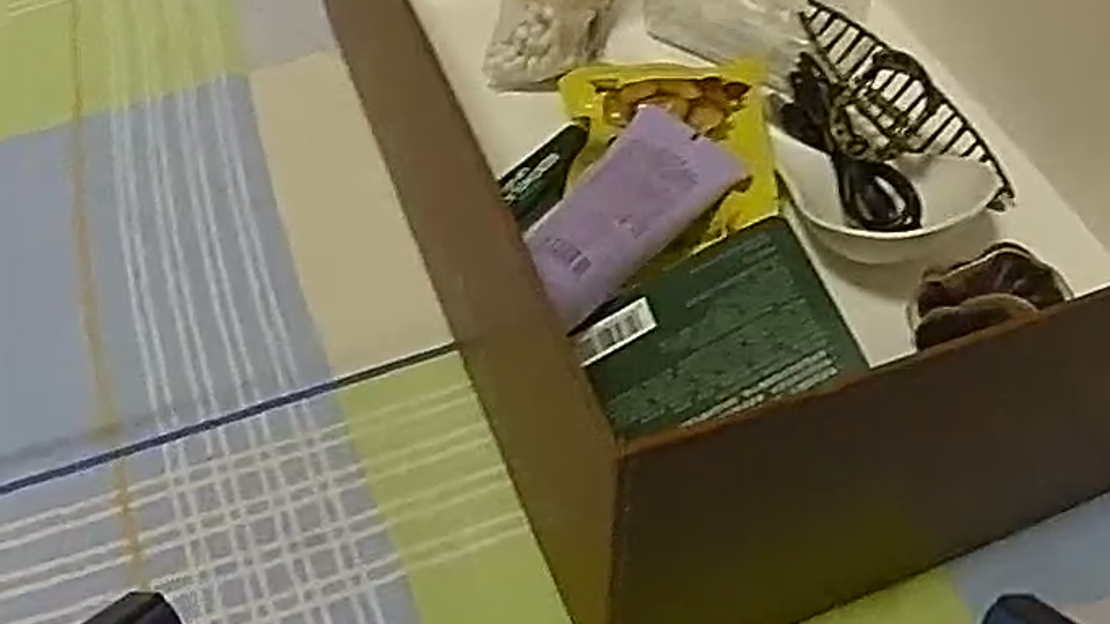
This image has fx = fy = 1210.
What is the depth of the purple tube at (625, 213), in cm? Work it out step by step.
Physical size ≈ 3.8 cm
Edges: (584, 170), (660, 251)
Size in pixels = sqrt((660 - 584)^2 + (251 - 170)^2) = 111 px
Distance from the camera = focal length * physical size / size in pixels = 1210 * 3.8 / 111 = 41.4 cm
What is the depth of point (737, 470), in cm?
24.7
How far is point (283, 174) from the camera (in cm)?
45.1
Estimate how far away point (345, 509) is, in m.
0.356
